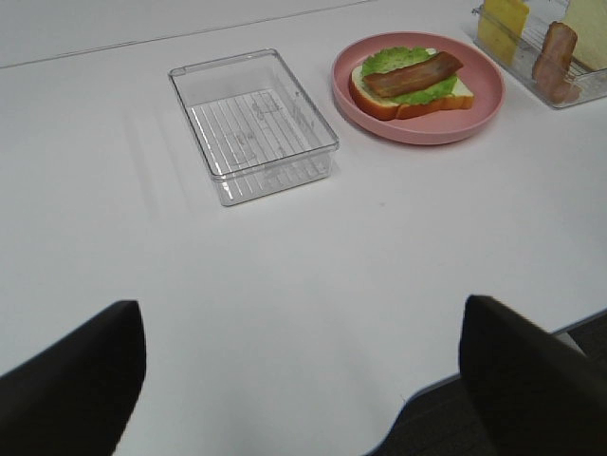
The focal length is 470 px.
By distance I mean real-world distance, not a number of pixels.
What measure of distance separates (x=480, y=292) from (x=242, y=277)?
0.210 m

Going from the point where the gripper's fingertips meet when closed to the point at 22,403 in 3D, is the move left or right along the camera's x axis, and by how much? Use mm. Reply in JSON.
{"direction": "left", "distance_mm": 43}

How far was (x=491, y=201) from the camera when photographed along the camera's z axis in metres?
0.483

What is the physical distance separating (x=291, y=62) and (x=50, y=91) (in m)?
0.310

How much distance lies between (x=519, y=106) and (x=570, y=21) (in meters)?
0.169

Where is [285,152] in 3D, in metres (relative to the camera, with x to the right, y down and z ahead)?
(-0.019, -0.062, 0.526)

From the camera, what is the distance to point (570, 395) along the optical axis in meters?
0.077

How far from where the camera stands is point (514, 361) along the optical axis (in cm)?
9.6

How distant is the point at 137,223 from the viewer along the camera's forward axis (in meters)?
0.455

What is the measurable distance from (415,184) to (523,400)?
16.41 inches

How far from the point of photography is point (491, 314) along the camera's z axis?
10.5 centimetres

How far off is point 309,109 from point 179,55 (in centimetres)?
24.5

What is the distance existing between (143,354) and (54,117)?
0.524m

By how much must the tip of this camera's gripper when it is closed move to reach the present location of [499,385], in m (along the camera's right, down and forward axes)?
(0.043, 0.007, -0.019)

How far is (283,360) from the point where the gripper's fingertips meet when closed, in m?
0.263

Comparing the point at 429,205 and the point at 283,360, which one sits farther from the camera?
the point at 429,205

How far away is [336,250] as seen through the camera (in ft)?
1.440

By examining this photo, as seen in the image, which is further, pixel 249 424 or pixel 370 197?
pixel 370 197

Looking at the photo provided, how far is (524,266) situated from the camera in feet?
1.416

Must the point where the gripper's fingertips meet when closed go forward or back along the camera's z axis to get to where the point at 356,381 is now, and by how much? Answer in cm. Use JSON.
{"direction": "forward", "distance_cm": 23.8}

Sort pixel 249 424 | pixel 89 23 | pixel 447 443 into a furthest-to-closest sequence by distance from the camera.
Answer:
pixel 447 443, pixel 89 23, pixel 249 424

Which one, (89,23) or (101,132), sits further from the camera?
(89,23)

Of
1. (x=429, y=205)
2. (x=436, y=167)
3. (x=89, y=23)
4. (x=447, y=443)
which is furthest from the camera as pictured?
(x=447, y=443)

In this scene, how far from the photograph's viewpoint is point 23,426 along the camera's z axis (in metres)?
0.070

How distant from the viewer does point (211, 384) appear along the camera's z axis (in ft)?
1.164

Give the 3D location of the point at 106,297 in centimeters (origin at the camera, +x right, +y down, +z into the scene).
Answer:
(-16.6, 7.7, 40.1)

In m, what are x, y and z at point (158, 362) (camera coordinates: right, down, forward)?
(-0.111, 0.120, 0.366)
